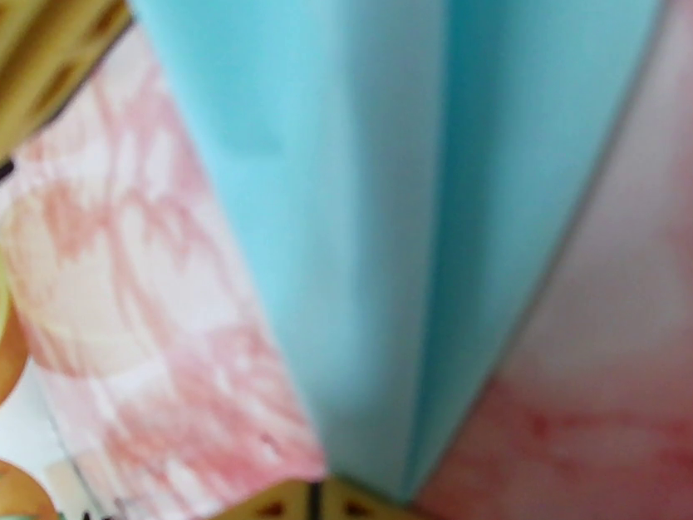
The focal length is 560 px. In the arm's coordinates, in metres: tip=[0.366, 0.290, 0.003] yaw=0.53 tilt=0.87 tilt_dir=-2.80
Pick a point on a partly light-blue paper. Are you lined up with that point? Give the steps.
Partly light-blue paper: at (403, 36)
Going straight down, the gripper lands at: (350, 507)
Gap right in the picture ≈ 0.019 m
Gap up in the picture ≈ 0.077 m
Picture right, in the arm's axes = (cos(yaw), sin(yaw)) = (cos(0.53), sin(0.53)) = (0.863, 0.506)
Picture up, in the arm's axes = (-sin(yaw), cos(yaw)) = (-0.506, 0.863)
Move = gap right × picture right + gap up × picture up = 0.019 × (0.863, 0.506) + 0.077 × (-0.506, 0.863) = (-0.023, 0.076) m
Goal = tip + move = (0.366, 0.290) + (-0.023, 0.076) = (0.343, 0.366) m
Distance to move = √((-0.023)² + 0.076²) = 0.079 m
Lined up (within 0.02 m)? 0.079 ≥ 0.02, so no
